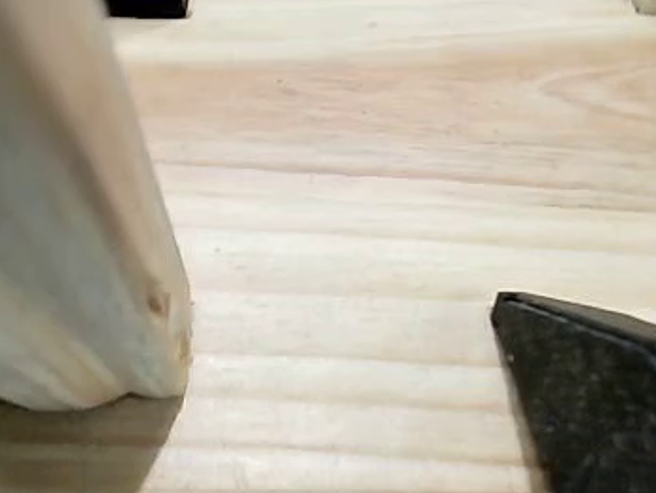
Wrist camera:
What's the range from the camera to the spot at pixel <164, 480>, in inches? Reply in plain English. The depth of the spot at pixel <164, 480> is 3.1 inches.
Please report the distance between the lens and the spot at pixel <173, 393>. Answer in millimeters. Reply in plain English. The spot at pixel <173, 393> appears at a camera distance of 85 millimeters.
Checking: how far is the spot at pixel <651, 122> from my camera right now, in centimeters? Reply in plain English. From the lens, the spot at pixel <651, 122> is about 13.8 centimeters away.
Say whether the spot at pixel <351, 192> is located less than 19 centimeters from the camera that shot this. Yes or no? Yes
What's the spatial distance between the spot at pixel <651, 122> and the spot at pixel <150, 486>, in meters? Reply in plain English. The spot at pixel <150, 486> lies at a distance from the spot at pixel <651, 122> of about 0.125 meters.
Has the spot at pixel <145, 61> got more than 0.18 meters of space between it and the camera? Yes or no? No
